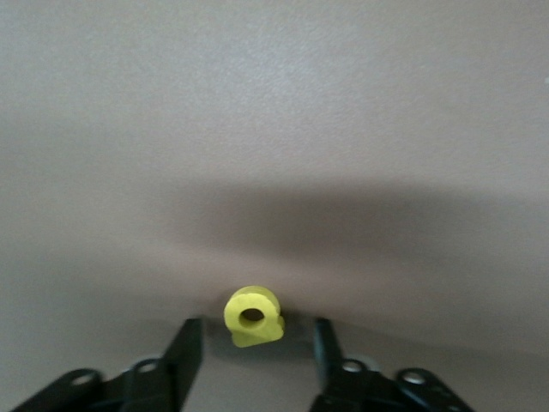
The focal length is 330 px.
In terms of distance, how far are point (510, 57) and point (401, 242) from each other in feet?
0.27

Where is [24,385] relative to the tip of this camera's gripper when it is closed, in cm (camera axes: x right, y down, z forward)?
(-12.4, 3.1, 1.2)

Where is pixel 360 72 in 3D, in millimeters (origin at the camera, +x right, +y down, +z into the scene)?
(33, -54, 130)

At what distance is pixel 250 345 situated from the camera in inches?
5.93

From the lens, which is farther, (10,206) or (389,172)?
(10,206)

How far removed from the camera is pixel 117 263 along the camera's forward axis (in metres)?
0.16

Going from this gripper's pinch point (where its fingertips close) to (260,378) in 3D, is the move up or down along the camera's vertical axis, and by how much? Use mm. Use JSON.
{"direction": "down", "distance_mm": 20}

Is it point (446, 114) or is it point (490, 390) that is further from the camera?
point (490, 390)

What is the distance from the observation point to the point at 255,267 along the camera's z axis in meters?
0.15

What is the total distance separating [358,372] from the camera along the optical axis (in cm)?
11.1

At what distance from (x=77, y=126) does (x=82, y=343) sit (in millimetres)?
108

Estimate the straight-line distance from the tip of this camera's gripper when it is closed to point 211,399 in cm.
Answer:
4.0

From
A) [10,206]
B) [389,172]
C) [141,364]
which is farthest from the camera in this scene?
[10,206]

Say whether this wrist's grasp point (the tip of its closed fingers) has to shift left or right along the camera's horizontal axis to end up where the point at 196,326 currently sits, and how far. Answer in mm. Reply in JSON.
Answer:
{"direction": "left", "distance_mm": 27}

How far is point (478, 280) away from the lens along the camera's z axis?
141 millimetres

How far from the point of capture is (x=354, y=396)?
0.09m

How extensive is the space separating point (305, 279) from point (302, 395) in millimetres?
60

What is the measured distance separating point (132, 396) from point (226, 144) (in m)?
0.10

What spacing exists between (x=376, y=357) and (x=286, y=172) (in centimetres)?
9.5

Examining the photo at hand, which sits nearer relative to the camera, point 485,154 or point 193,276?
point 485,154

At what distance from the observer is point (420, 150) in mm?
134

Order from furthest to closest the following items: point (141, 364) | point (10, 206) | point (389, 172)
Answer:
point (10, 206) → point (389, 172) → point (141, 364)

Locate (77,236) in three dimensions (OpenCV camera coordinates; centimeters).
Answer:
(-9.5, 1.3, 15.6)

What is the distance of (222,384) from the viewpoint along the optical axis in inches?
6.45

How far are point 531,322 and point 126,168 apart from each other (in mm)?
189

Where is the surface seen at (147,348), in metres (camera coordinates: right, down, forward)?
(-0.064, 0.069, 0.164)

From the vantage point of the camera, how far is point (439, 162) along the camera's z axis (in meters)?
0.13
